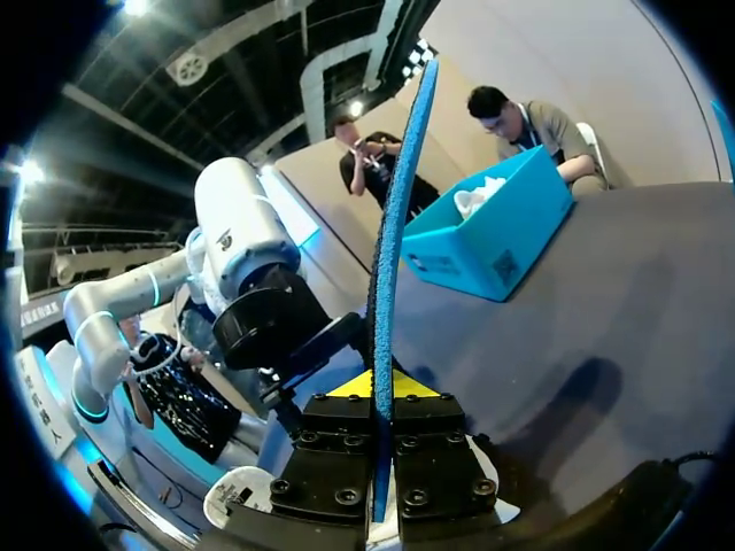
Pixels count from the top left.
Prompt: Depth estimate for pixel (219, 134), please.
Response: The camera is 3.22m from pixel (219, 134).

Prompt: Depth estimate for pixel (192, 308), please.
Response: The camera is 1.89m from pixel (192, 308).

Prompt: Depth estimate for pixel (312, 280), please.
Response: The camera is 1.82m from pixel (312, 280).

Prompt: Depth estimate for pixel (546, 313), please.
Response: The camera is 0.26m from pixel (546, 313).

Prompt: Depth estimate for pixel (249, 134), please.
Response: The camera is 3.81m from pixel (249, 134).

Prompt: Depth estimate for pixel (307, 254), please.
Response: The camera is 1.79m from pixel (307, 254).

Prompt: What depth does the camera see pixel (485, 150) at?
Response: 1.89m, roughly.

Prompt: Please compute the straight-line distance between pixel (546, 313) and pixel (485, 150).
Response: Close to 2.20m.

